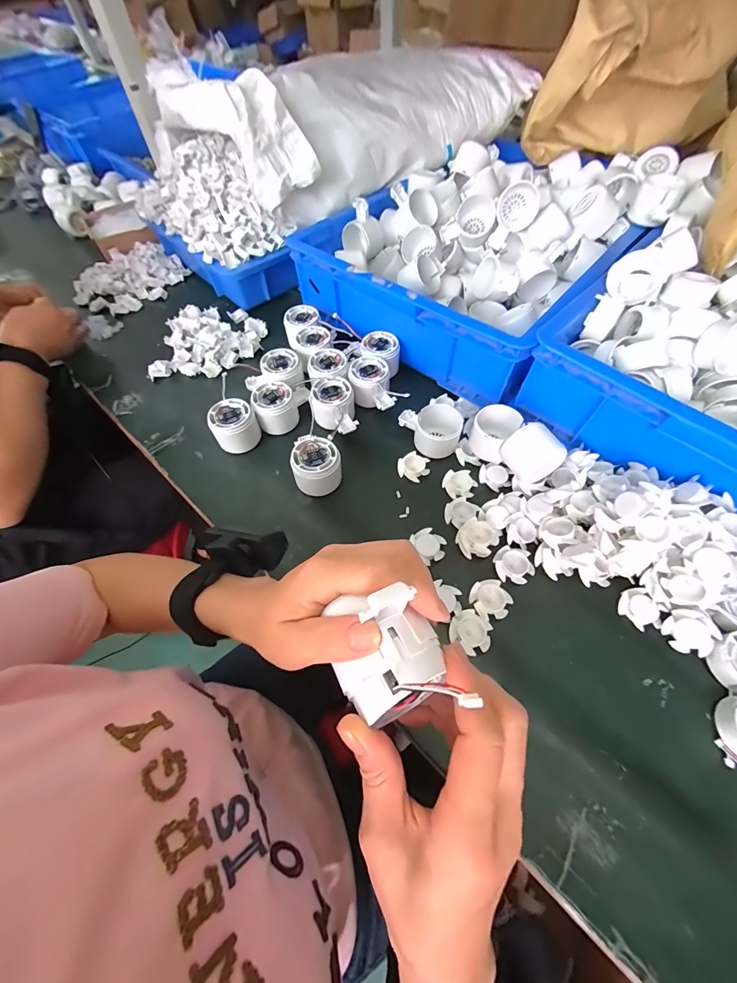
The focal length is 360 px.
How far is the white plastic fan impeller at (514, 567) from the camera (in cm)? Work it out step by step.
Edges: (495, 567), (534, 567)
Real size ≈ 4.3 cm
Apparent size = 534 - 495 = 39 px
Depth = focal length × real size / apparent size = 360 × 4.3 / 39 = 39.7 cm
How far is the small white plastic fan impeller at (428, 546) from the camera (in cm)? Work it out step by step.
Edges: (420, 530), (440, 559)
Real size ≈ 4.1 cm
Apparent size = √((440 - 420)² + (559 - 530)²) = 35 px
Depth = focal length × real size / apparent size = 360 × 4.1 / 35 = 42.2 cm
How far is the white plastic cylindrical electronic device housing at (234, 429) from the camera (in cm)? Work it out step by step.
Edges: (220, 400), (249, 451)
Real size ≈ 7.9 cm
Apparent size = √((249 - 220)² + (451 - 400)²) = 59 px
Depth = focal length × real size / apparent size = 360 × 7.9 / 59 = 48.2 cm
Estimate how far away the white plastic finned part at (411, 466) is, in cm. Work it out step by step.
Edges: (397, 469), (429, 470)
Real size ≈ 4.3 cm
Apparent size = √((429 - 397)² + (470 - 469)²) = 32 px
Depth = focal length × real size / apparent size = 360 × 4.3 / 32 = 48.4 cm
